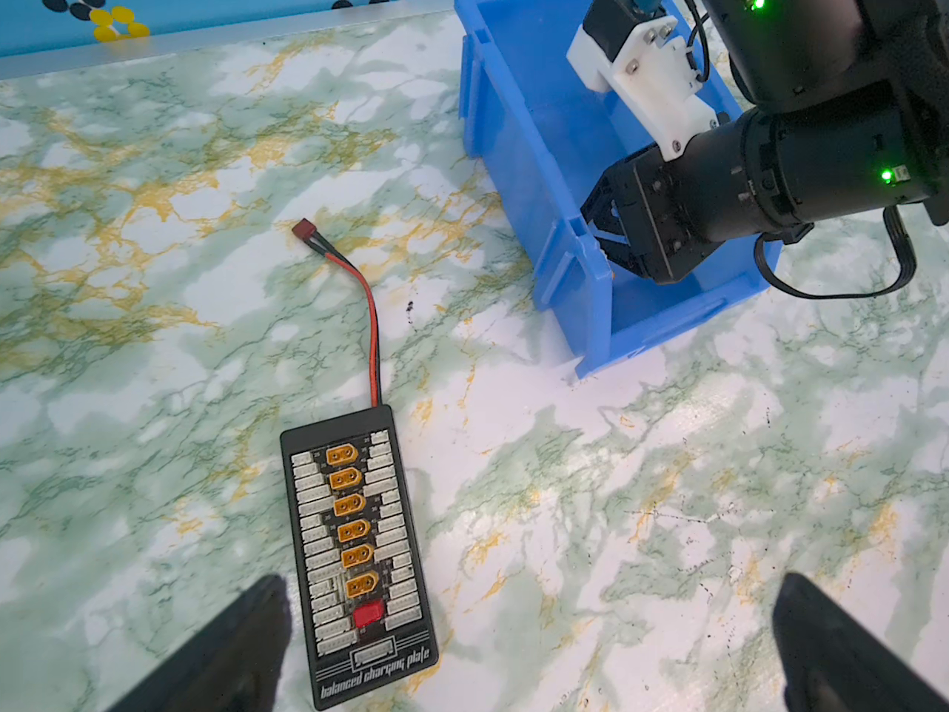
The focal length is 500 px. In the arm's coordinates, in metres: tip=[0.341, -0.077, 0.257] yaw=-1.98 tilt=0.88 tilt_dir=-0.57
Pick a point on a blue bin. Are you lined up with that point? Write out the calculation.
Blue bin: pixel (530, 138)
Where the gripper would land if lowered straight down: (444, 562)
Gap right in the image: about 0.033 m
Gap up in the image: about 0.217 m
Image right, in the arm's axes = (cos(yaw), sin(yaw)) = (cos(-1.98), sin(-1.98)) = (-0.398, -0.917)
Image up, in the arm's axes = (-sin(yaw), cos(yaw)) = (0.917, -0.398)
Move = gap right * image right + gap up * image up = 0.033 * (-0.398, -0.917) + 0.217 * (0.917, -0.398) = (0.186, -0.117) m
New position = tip + move = (0.341, -0.077) + (0.186, -0.117) = (0.527, -0.194) m
Distance to move = sqrt(0.186^2 + (-0.117)^2) = 0.220 m
Lined up (within 0.02 m)? 0.220 >= 0.02, so no
